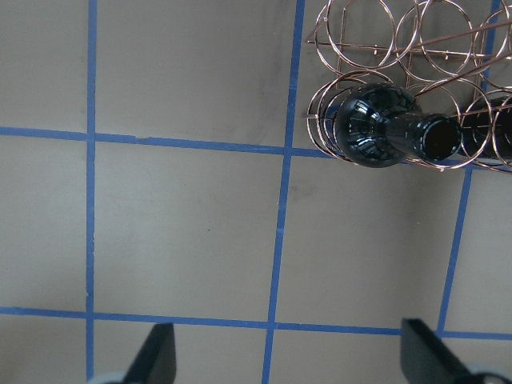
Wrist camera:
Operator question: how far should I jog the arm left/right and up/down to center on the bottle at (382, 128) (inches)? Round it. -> Right by 3 inches, then up by 4 inches
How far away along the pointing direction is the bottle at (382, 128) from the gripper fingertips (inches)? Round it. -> ~5 inches
